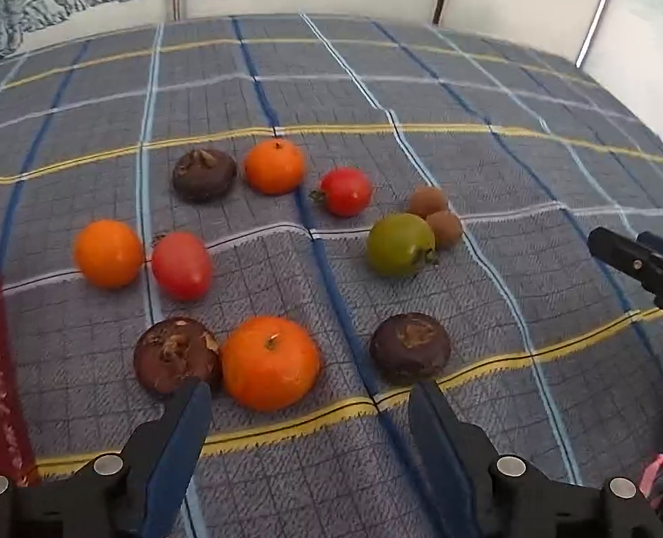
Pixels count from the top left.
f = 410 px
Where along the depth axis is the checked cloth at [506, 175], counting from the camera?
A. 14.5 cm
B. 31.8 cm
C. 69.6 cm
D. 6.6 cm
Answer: B
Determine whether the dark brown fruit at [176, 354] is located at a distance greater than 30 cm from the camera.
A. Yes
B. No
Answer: B
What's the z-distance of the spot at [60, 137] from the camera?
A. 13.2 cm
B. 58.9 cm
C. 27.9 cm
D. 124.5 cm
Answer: C
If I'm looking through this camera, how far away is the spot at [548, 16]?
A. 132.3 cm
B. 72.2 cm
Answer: B
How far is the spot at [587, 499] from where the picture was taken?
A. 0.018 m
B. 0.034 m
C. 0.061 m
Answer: C
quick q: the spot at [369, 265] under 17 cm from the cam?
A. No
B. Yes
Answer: A
